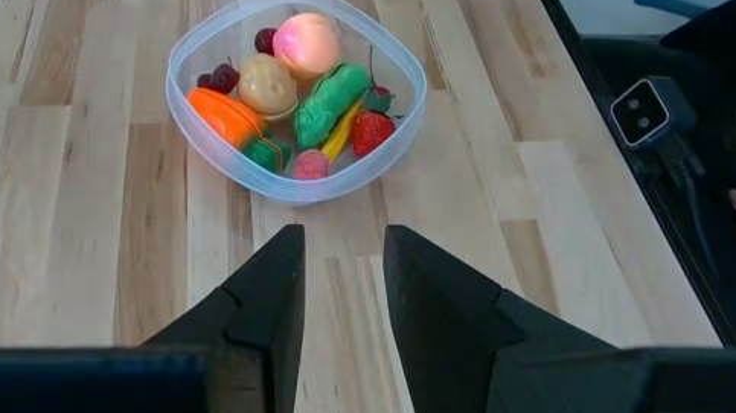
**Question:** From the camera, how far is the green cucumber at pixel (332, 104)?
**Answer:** It's roughly 36 centimetres from the lens.

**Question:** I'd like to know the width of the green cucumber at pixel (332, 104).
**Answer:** Roughly 3 centimetres.

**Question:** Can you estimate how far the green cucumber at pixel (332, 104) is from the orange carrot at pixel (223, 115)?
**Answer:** Just about 8 centimetres.

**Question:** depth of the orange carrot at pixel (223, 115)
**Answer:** Looks like 34 centimetres.

